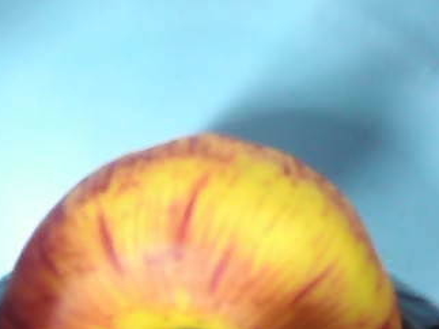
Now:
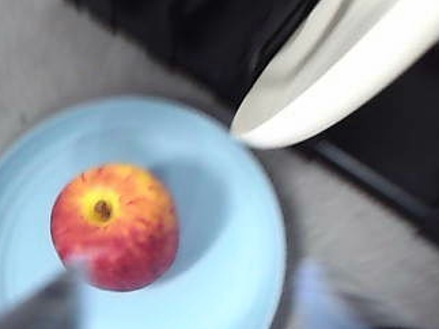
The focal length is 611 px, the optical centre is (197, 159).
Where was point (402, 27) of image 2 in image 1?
out of view
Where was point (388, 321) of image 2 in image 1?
on the gripper
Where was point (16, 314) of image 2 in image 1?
on the gripper
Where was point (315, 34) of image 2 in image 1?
out of view
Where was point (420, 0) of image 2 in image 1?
out of view
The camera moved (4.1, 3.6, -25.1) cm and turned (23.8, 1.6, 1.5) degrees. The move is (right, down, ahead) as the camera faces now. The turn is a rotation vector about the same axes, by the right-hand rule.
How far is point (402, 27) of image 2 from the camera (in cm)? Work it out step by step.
Match in image 1: out of view, so can't triangulate
Estimated depth ≈ 23.7 cm
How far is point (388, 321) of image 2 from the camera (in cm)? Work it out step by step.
Match in image 1: it moves with the camera, so can't triangulate
Estimated depth ≈ 10.4 cm
